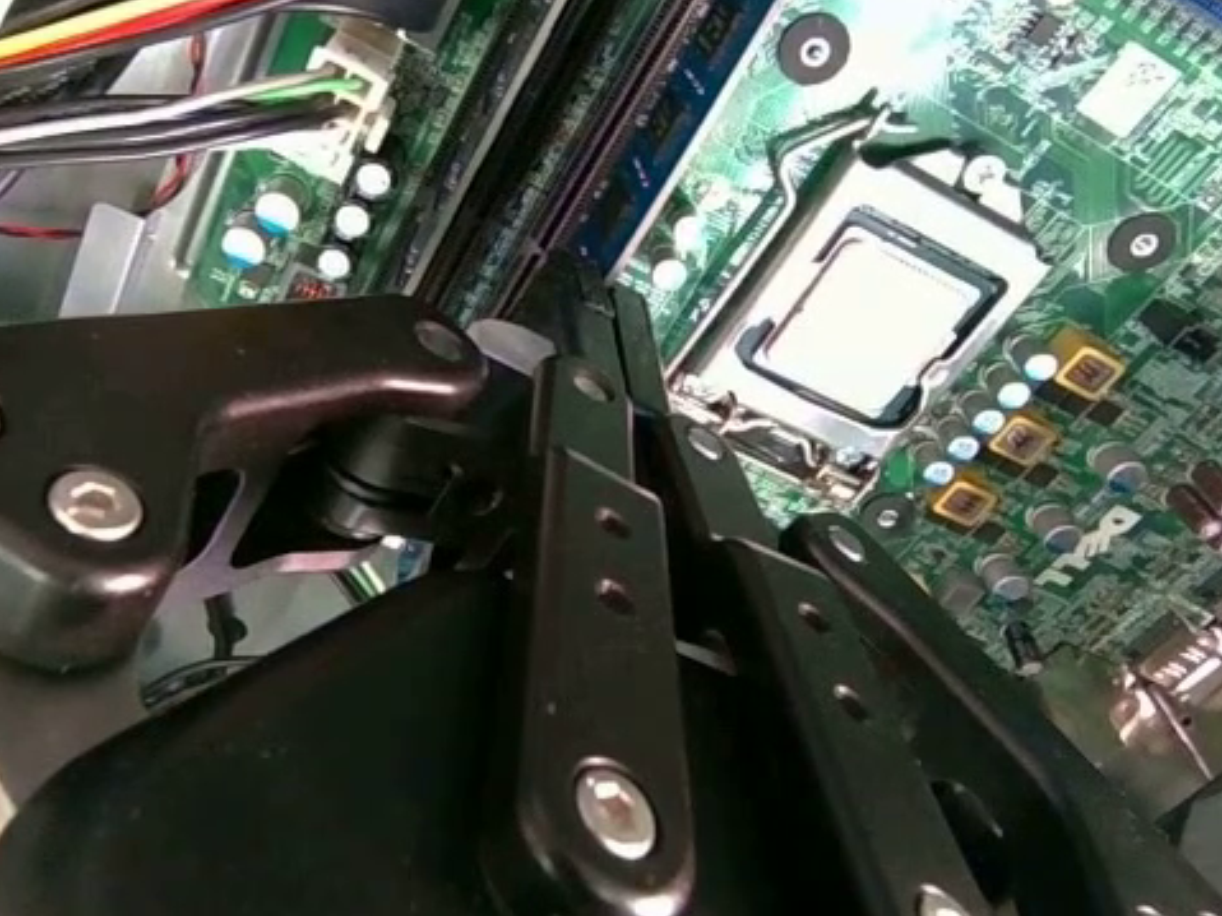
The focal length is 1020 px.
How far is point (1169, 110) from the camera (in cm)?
17.3
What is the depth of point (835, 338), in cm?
19.3
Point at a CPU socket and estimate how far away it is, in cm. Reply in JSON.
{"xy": [876, 320], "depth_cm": 19.0}
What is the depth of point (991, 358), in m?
0.196
